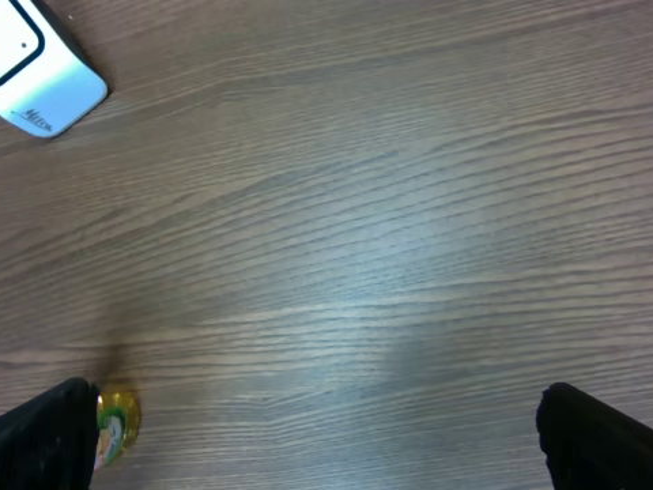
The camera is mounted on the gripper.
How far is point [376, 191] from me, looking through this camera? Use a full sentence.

The range from the camera to point [376, 191] is 0.384 m.

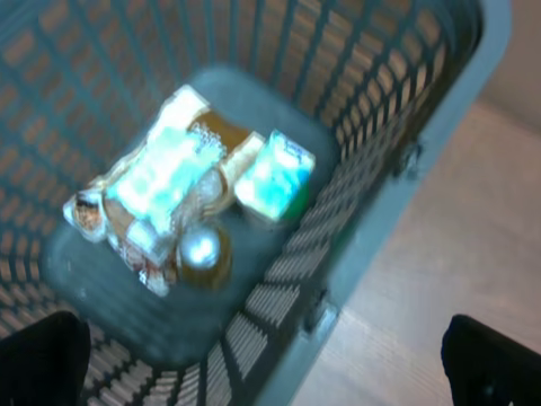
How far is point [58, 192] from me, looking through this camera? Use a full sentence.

The range from the camera to point [58, 192] is 0.382 m.

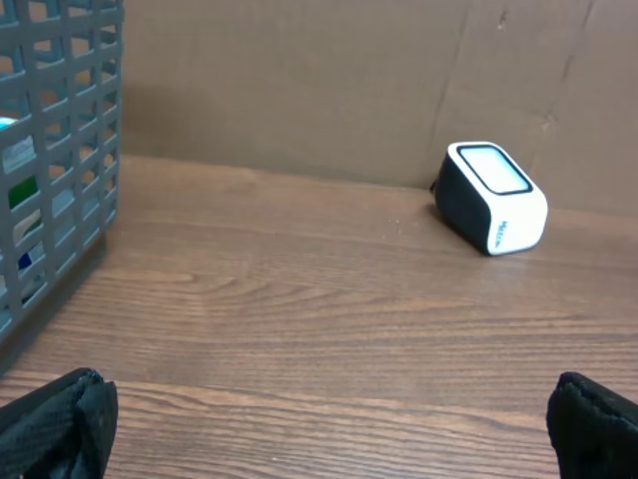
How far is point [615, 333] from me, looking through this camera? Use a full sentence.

The range from the camera to point [615, 333] is 0.404 m.

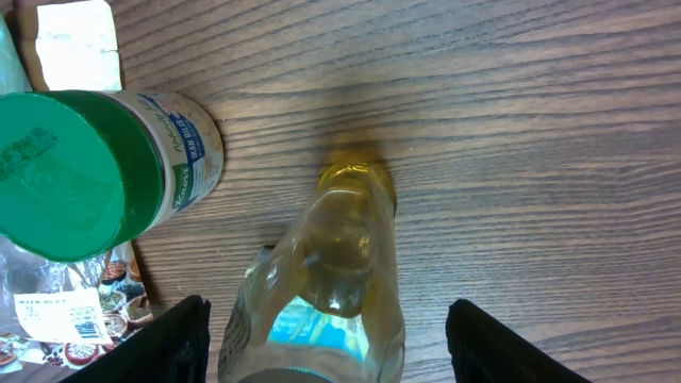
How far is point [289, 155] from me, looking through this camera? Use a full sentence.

The range from the camera to point [289, 155] is 0.199 m.

